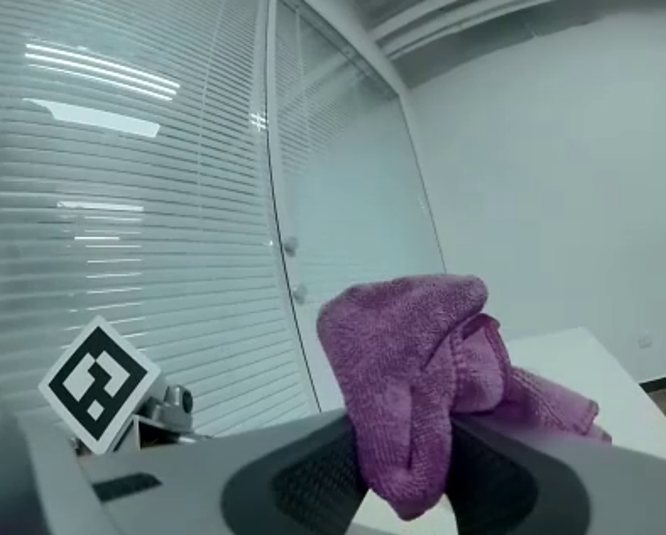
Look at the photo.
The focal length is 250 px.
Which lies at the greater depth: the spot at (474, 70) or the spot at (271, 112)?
The spot at (474, 70)
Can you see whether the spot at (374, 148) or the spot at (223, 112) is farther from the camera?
The spot at (374, 148)
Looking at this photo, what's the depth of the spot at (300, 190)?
69.6 centimeters
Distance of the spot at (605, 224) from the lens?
85.7 centimeters
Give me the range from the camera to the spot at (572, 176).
97.0 centimeters
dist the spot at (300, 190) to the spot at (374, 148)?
59.2 centimeters
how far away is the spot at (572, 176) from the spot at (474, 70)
103.3 centimeters
